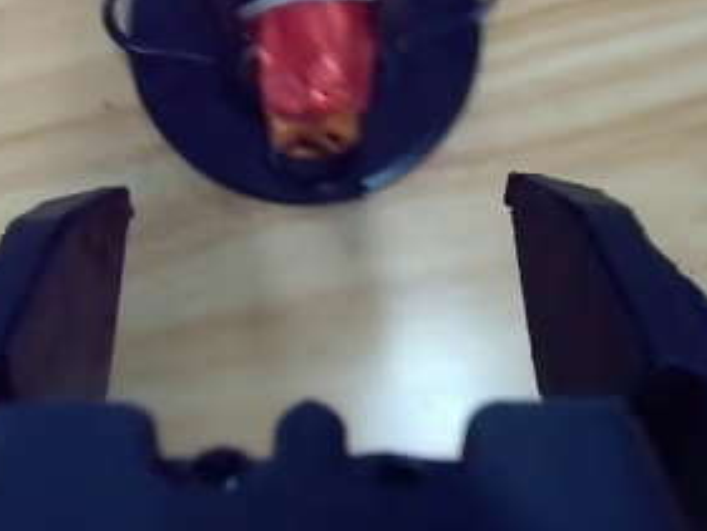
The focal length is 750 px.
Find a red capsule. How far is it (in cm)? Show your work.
Pixel: (313, 69)
Edges: (255, 79), (376, 56)
Size in pixels = √((376 - 255)² + (79 - 56)²) = 123 px
Physical size ≈ 3.1 cm
Distance from the camera = focal length · physical size / size in pixels = 750 · 3.1 / 123 = 18.9 cm
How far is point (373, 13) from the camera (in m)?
0.18
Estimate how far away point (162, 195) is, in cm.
23.1
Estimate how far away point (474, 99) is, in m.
0.23
